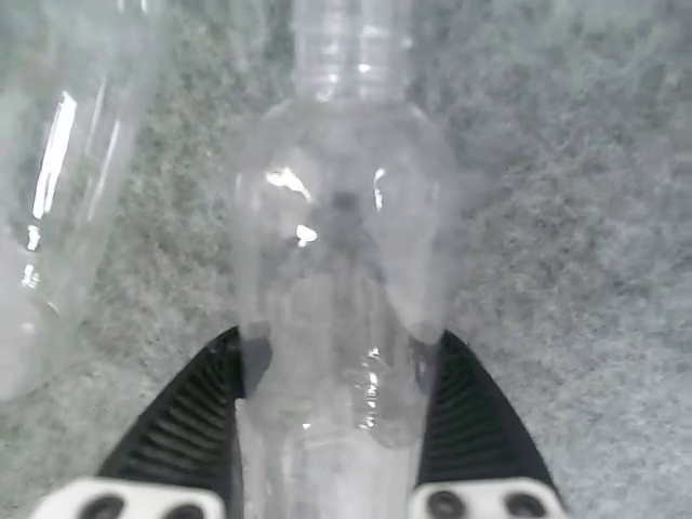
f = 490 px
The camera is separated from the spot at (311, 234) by 10.9cm.
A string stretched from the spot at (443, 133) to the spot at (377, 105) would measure 1.6cm.
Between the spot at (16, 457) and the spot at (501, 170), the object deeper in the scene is the spot at (16, 457).
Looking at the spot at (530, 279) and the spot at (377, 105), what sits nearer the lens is the spot at (377, 105).
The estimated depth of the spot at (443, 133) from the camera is 10.2cm.
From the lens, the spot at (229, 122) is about 10.8cm away.
